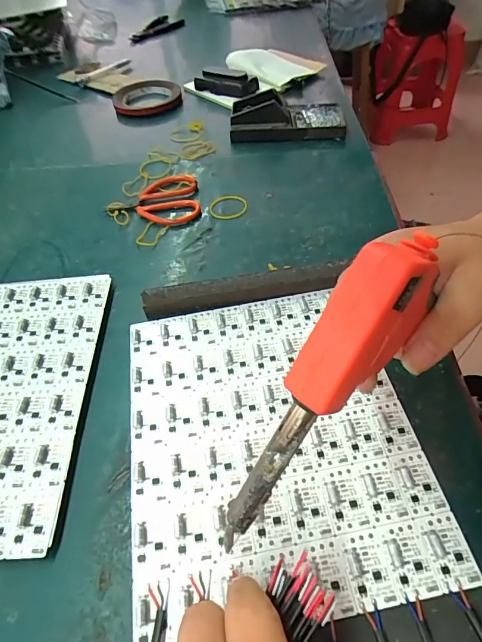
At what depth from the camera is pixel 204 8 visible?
103.5 cm

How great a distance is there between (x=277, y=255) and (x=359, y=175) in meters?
0.174

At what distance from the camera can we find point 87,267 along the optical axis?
16.35 inches

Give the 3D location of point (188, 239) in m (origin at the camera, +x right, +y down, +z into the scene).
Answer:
(-0.058, -0.089, 0.430)

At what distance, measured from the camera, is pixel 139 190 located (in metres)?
0.493

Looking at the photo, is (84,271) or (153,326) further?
(84,271)

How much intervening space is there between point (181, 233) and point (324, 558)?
33.6 centimetres

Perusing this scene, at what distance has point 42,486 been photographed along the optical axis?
0.268m

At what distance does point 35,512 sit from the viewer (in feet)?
0.846

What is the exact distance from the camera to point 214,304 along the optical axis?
365 mm

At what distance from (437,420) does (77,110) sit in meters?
0.740

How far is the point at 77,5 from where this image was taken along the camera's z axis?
102.0cm

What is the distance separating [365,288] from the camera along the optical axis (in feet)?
0.550

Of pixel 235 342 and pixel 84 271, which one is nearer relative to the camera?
pixel 235 342

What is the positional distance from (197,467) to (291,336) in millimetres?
133

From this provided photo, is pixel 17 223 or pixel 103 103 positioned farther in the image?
pixel 103 103

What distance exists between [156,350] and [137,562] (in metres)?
0.159

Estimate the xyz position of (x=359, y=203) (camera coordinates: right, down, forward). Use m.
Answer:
(0.136, -0.136, 0.450)

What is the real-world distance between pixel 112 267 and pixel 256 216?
171mm

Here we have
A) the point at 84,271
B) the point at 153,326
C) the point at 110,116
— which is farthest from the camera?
the point at 110,116

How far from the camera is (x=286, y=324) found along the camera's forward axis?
347mm

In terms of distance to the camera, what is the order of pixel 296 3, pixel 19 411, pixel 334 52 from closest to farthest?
pixel 19 411
pixel 296 3
pixel 334 52

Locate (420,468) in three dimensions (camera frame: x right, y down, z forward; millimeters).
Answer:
(123, 101, 267)
